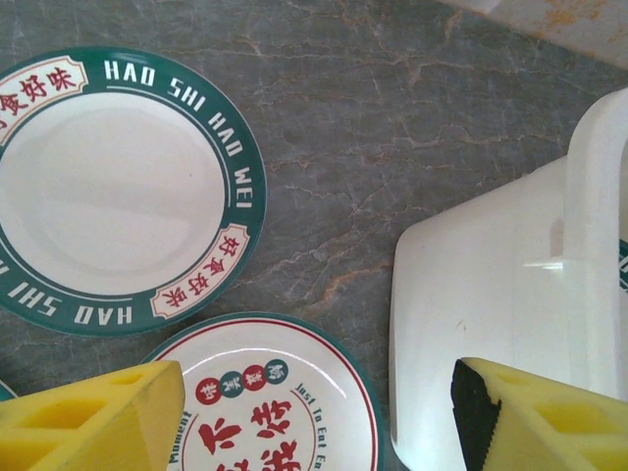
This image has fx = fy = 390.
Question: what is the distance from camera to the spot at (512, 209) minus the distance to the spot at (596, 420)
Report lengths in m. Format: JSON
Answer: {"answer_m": 0.113}

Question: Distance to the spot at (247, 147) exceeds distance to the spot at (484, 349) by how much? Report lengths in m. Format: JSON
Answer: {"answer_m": 0.074}

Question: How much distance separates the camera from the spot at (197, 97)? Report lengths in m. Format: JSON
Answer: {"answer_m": 0.259}

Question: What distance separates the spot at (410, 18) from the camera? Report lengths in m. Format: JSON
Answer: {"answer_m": 0.342}

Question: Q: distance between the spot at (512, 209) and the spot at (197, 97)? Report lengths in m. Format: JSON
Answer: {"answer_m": 0.204}

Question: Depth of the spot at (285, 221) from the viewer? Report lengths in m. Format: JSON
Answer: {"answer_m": 0.280}

